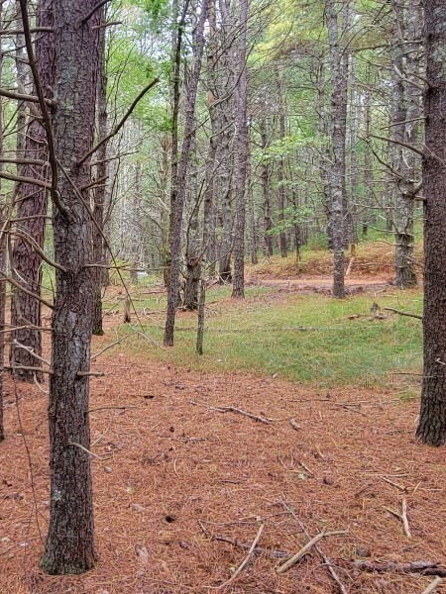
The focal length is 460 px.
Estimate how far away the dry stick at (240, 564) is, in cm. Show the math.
Edges: (264, 526), (220, 589)
Physical span ≈ 43.6 cm
Span in the image = √((264 − 220)² + (589 − 526)²) = 77 px
Depth = focal length × physical span / span in the image = 460 × 43.6 / 77 = 260.5 cm
